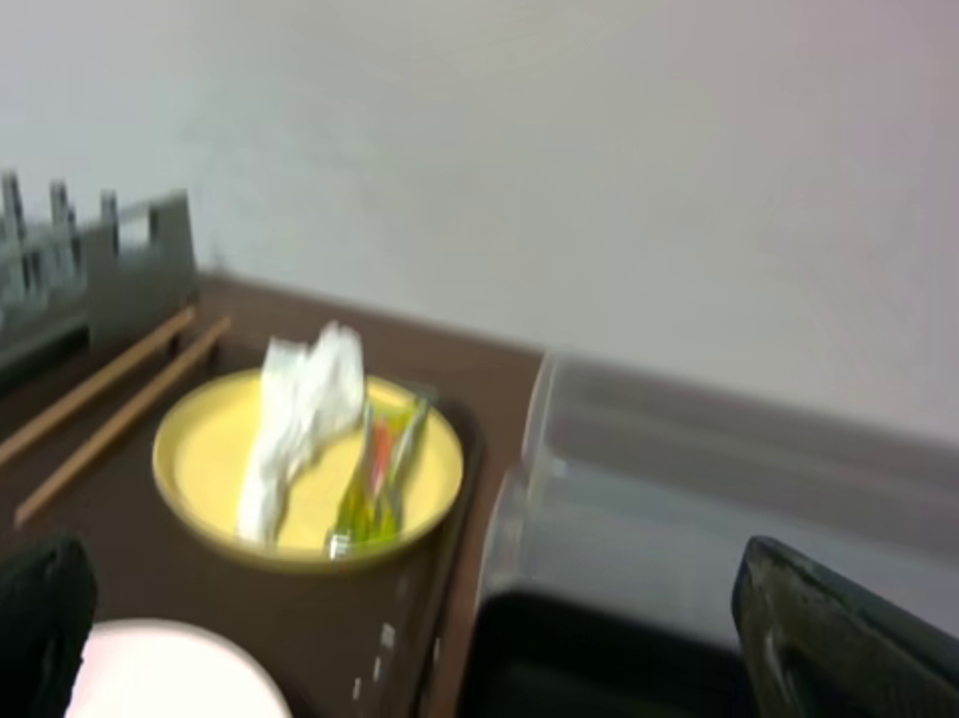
Guess how far the yellow plate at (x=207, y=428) is from the lens. Roughly is fine.
Answer:
Approximately 17 inches.
Is the yellow plate on the left or right of the gripper as seen in the photo?
Answer:
Left.
